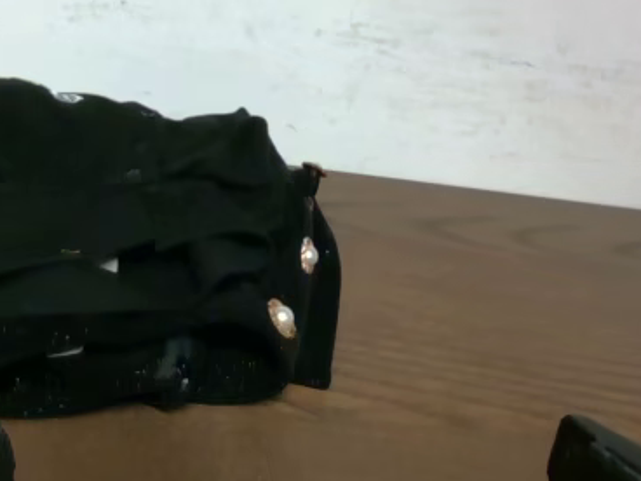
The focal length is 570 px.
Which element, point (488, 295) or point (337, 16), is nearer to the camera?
point (488, 295)

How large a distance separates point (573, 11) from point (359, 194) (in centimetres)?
26.7

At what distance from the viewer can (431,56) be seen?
1.889ft

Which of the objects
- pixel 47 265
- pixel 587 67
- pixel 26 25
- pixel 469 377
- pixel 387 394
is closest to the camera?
pixel 47 265

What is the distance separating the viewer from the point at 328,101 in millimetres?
592

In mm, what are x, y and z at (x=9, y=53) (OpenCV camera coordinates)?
(-312, -188, 541)

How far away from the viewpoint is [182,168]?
372 millimetres

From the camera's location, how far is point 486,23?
0.56 metres

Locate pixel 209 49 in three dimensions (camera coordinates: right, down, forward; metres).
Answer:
(-0.111, -0.189, 0.556)

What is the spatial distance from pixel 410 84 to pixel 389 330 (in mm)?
292

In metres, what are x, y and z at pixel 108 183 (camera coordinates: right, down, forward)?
(-0.131, -0.035, 0.341)

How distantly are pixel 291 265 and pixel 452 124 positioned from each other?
338 millimetres

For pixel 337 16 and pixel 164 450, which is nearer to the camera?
pixel 164 450

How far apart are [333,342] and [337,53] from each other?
317 millimetres

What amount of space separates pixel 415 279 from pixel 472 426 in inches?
5.91

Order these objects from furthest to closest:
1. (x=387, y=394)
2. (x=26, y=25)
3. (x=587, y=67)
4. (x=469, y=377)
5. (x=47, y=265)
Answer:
1. (x=587, y=67)
2. (x=26, y=25)
3. (x=469, y=377)
4. (x=387, y=394)
5. (x=47, y=265)

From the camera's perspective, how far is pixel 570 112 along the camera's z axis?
0.62 metres

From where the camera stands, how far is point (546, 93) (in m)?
0.60

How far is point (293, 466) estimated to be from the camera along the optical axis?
29.1 centimetres

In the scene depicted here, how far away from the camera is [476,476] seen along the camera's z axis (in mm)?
308

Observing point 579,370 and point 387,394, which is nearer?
point 387,394

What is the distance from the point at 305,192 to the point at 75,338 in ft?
0.75

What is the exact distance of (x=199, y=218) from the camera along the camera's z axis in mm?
337
